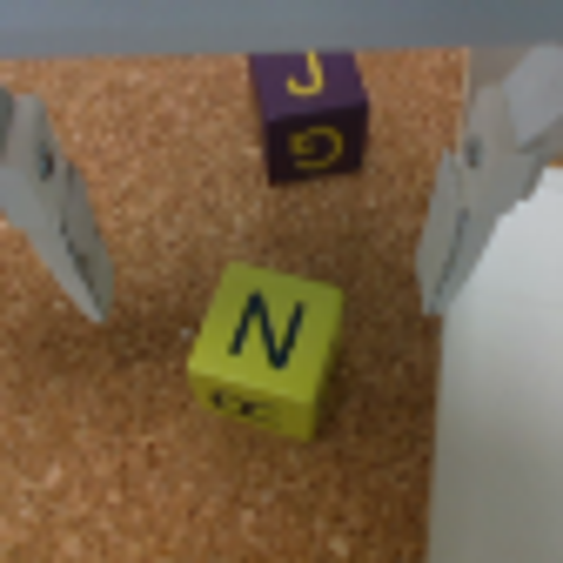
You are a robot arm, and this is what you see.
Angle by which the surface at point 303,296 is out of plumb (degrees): 88 deg
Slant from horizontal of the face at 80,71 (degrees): 0 deg
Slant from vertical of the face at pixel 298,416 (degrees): 0 deg
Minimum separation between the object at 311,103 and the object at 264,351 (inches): 2.1in
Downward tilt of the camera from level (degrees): 60 deg
